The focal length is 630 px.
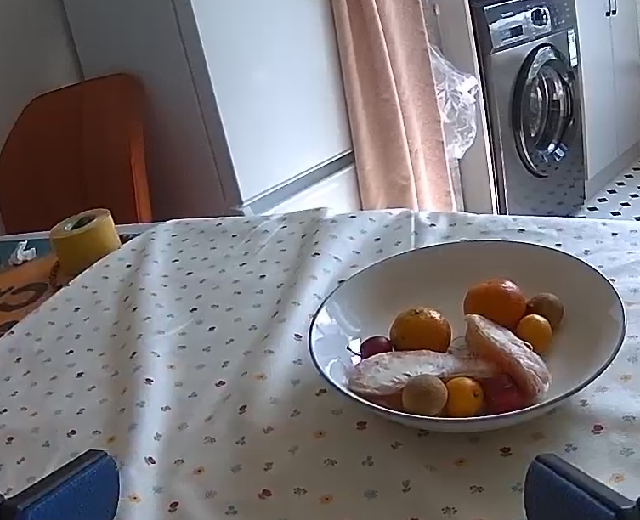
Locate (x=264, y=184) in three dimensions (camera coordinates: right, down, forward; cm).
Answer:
(-11.2, -15.3, 128.3)

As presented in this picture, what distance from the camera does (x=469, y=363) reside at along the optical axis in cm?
37.5

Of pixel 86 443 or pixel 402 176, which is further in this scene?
pixel 402 176

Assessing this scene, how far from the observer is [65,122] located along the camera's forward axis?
1.349 metres

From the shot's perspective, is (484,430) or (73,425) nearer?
(484,430)

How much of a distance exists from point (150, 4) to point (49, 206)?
515mm

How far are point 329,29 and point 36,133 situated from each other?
2.344 ft

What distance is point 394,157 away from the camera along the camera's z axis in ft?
4.731

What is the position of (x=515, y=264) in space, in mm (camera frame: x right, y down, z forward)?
(148, 2, 466)

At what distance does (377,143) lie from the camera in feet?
4.684

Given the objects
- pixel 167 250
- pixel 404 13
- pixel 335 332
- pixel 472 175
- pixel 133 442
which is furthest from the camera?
pixel 472 175

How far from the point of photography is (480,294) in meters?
0.420

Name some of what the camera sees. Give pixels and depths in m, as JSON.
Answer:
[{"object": "yellow tape roll", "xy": [84, 241], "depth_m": 0.704}, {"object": "brown kiwi-like fruit", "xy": [424, 394], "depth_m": 0.344}, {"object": "white bowl", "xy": [581, 288], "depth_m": 0.416}, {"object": "flowered tablecloth", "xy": [267, 390], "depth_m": 0.431}]

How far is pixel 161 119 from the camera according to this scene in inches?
51.16

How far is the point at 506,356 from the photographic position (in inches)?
14.07

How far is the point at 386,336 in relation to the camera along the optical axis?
1.486 ft

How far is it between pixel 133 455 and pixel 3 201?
1230 millimetres

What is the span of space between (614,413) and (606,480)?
5.3cm
